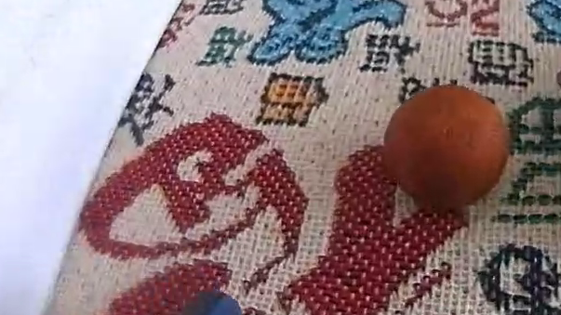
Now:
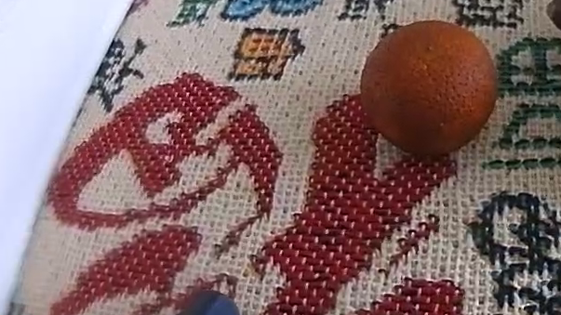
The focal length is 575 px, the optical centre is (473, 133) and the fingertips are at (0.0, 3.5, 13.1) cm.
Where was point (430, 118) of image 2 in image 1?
[447, 177]
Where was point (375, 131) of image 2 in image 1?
[394, 182]
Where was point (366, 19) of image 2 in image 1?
[386, 72]
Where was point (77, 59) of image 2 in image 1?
[108, 90]
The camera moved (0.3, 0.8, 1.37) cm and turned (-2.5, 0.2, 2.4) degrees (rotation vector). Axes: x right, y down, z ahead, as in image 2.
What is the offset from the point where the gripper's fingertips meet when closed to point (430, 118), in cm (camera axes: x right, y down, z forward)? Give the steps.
In image 1: (447, 177)
Lens distortion: small
Without the rotation = (447, 177) rotated by (2.5, -0.2, -2.4) degrees = (446, 153)
Disparity in y = 153 − 118 = 35 px
Pixels from centre = 153 − 133 = 20 px
Depth = (focal length × move down − pixels from centre × move ahead) ÷ disparity = (575 × 0.8 − 20 × 1.37) ÷ 35 = (460 − 27.4) ÷ 35 = 432.6 ÷ 35 = 12.4 cm
Right of the camera = (x − centre x) × depth ÷ focal length = (430 − 473) × 12.4 ÷ 575 = -0.9 cm
Down from the camera = (y − centre y) × depth ÷ focal length = (118 − 133) × 12.4 ÷ 575 = -0.3 cm
Offset = (right, down, depth) − fingertips = (-0.9, -0.3, 12.4) − (0.0, 3.5, 13.1) = (-0.9, -3.8, -0.7) cm
Between the fingers? no
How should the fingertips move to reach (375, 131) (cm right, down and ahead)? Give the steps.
In image 1: (394, 182)
Lens distortion: small
Without the rotation = (394, 182) rotated by (2.5, -0.2, -2.4) degrees = (394, 160)
Disparity in y = 160 − 131 = 29 px
Pixels from centre = 160 − 133 = 27 px
Depth = (focal length × move down − pixels from centre × move ahead) ÷ disparity = (575 × 0.8 − 27 × 1.37) ÷ 29 = (460 − 36.99) ÷ 29 = 423.01 ÷ 29 = 14.6 cm
Right of the camera = (x − centre x) × depth ÷ focal length = (375 − 473) × 14.6 ÷ 575 = -2.5 cm
Down from the camera = (y − centre y) × depth ÷ focal length = (131 − 133) × 14.6 ÷ 575 = -0.1 cm
Offset = (right, down, depth) − fingertips = (-2.5, -0.1, 14.6) − (0.0, 3.5, 13.1) = (-2.5, -3.6, 1.5) cm
Between the fingers? no
